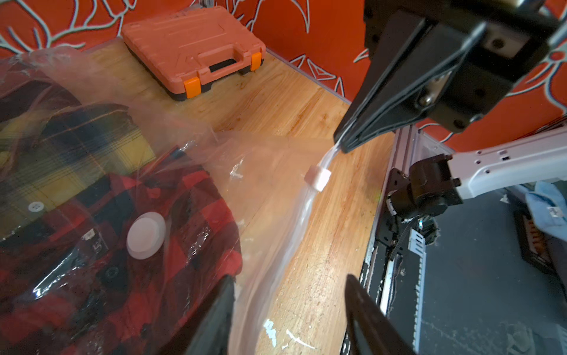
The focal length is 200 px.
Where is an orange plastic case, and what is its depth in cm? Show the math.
Location: (192, 46)
Endpoints: (143, 64), (256, 38)
Size in the image = √((256 - 143)² + (64 - 38)²) = 116 px
Actual size ≈ 26.7 cm
Depth = focal length × actual size / size in the image = 200 × 26.7 / 116 = 46.0 cm
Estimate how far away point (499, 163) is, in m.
0.30
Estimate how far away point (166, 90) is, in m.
0.43
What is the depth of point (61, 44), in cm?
40.3
